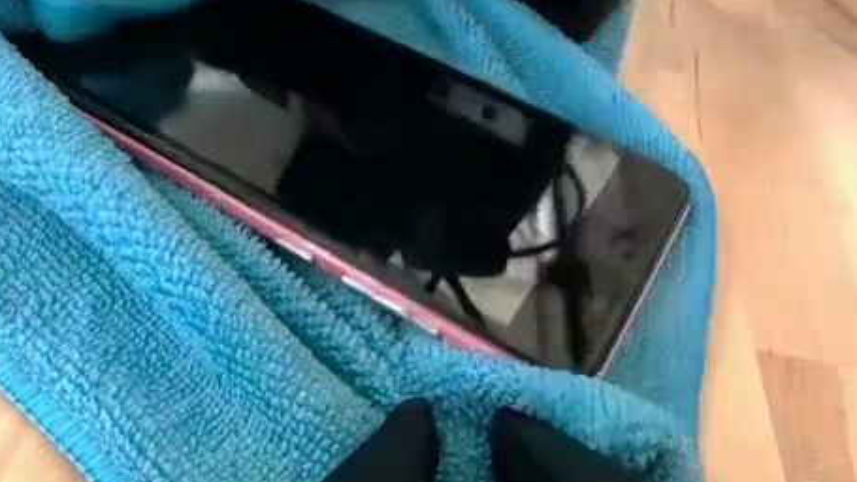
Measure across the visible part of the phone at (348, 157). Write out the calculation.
Real span: about 13.4 cm
Endpoints: (97, 38), (640, 295)
Apparent span = sqrt((640 - 97)^2 + (295 - 38)^2) = 601 px
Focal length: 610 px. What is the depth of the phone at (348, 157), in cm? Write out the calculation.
Distance = focal length * real span / apparent span = 610 * 13.4 / 601 = 13.6 cm
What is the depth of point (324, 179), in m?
0.125
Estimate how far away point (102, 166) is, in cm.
11.3
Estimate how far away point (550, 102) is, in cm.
16.0
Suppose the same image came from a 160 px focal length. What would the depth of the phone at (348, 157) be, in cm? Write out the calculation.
Distance = focal length * real span / apparent span = 160 * 13.4 / 601 = 3.6 cm
